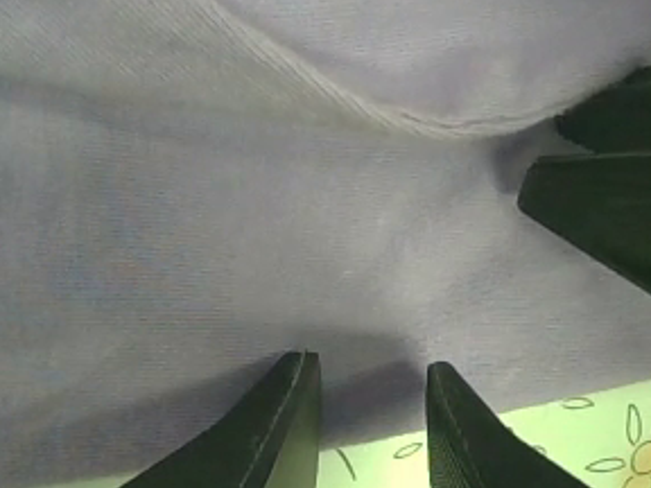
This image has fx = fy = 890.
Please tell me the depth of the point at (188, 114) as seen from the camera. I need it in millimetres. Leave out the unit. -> 125
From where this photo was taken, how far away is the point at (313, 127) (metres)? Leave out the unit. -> 0.133
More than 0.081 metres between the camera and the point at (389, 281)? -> Yes
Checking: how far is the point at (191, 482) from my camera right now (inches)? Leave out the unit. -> 3.6
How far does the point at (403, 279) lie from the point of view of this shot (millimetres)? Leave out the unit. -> 150
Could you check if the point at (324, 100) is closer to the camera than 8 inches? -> Yes
